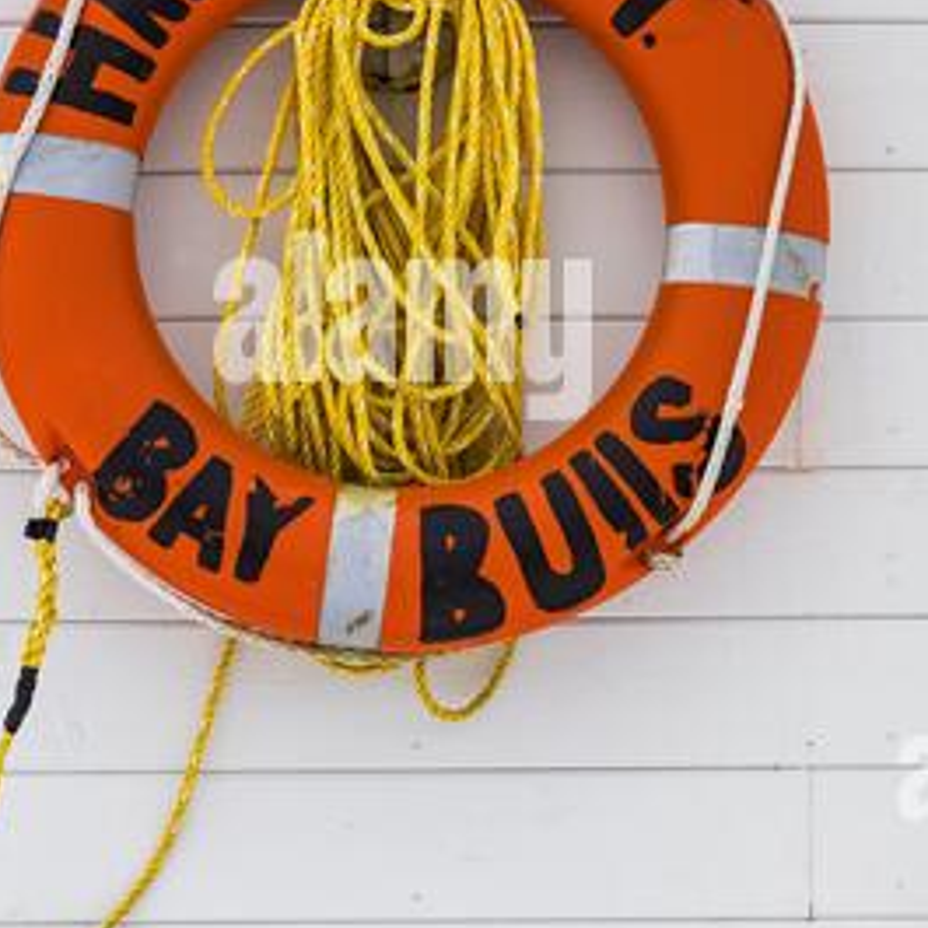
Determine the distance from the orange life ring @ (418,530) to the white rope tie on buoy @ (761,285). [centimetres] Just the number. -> 36.8
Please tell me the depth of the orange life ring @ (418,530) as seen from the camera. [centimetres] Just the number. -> 224.5
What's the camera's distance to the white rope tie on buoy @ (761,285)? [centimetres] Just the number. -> 227.1
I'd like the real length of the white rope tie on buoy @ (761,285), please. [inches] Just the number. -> 19.8
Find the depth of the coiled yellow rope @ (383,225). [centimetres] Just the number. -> 236.3
